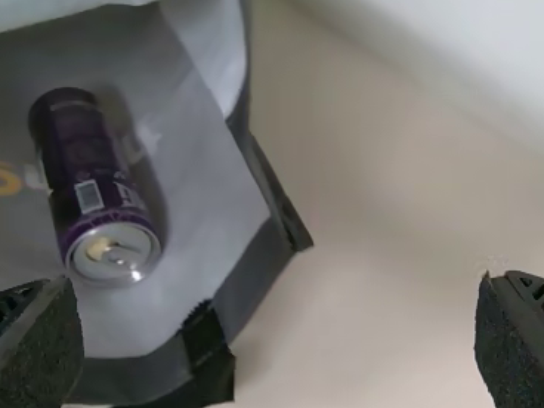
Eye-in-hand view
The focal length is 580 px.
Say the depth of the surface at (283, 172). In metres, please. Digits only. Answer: 0.468
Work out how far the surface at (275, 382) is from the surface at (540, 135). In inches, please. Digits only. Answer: 11.0
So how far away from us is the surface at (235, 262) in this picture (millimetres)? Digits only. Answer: 318
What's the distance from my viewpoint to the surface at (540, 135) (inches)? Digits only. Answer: 17.6
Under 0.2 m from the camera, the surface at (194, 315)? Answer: no
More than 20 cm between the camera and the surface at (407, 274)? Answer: yes
